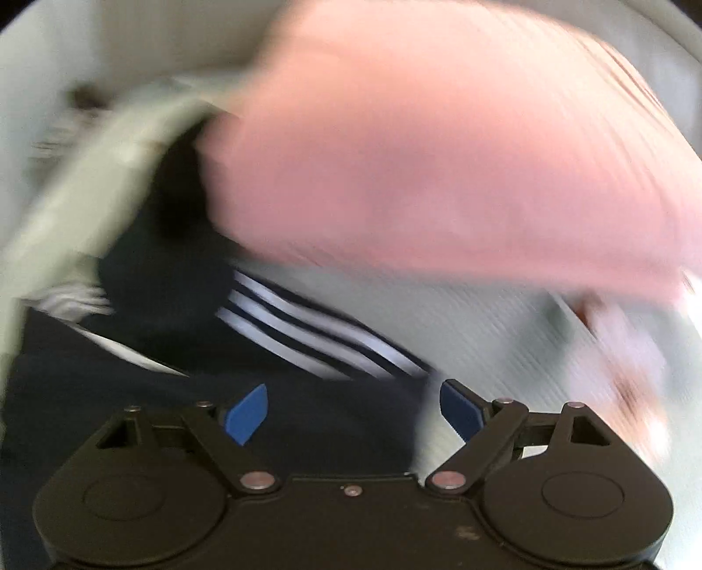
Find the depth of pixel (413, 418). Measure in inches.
9.8
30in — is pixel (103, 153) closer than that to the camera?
yep
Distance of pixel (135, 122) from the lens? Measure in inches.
18.0
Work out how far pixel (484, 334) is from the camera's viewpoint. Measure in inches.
11.2
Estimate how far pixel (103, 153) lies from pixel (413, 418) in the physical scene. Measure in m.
0.663
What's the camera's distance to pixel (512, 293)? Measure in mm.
306
